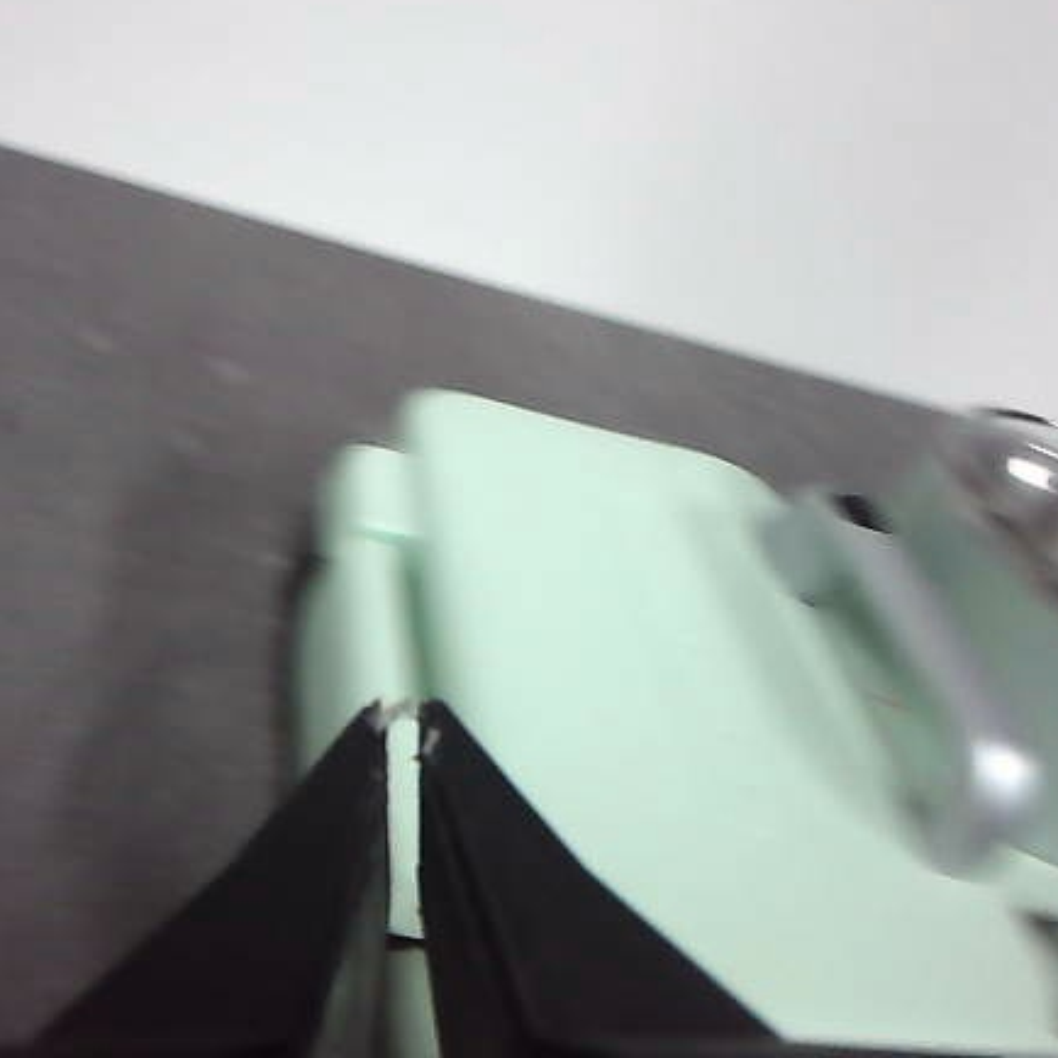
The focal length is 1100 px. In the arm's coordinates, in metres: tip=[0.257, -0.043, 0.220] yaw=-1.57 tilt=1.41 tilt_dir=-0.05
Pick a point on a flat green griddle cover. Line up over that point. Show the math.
Flat green griddle cover: pixel (630, 693)
Going straight down, the gripper lands: below the image
Offset right in the image ≈ 0.101 m
Offset up in the image ≈ 0.152 m
Image right, in the arm's axes = (cos(yaw), sin(yaw)) = (cos(-1.57), sin(-1.57)) = (0.001, -1.000)
Image up, in the arm's axes = (-sin(yaw), cos(yaw)) = (1.000, 0.001)
Move = offset right * image right + offset up * image up = 0.101 * (0.001, -1.000) + 0.152 * (1.000, 0.001) = (0.152, -0.101) m
Target = tip + move = (0.257, -0.043) + (0.152, -0.101) = (0.409, -0.144) m
Length of the move = sqrt(0.152^2 + (-0.101)^2) = 0.182 m
Lined up before the move (within 0.02 m)? 0.182 >= 0.02, so no
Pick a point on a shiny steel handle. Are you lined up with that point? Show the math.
Shiny steel handle: pixel (912, 669)
Going straight down, the gripper lands: below the image
Offset right in the image ≈ 0.182 m
Offset up in the image ≈ 0.163 m
Image right, in the arm's axes = (cos(yaw), sin(yaw)) = (cos(-1.57), sin(-1.57)) = (0.001, -1.000)
Image up, in the arm's axes = (-sin(yaw), cos(yaw)) = (1.000, 0.001)
Move = offset right * image right + offset up * image up = 0.182 * (0.001, -1.000) + 0.163 * (1.000, 0.001) = (0.163, -0.182) m
Target = tip + move = (0.257, -0.043) + (0.163, -0.182) = (0.420, -0.225) m
Length of the move = sqrt(0.163^2 + (-0.182)^2) = 0.244 m
Lined up (within 0.02 m)? 0.244 >= 0.02, so no
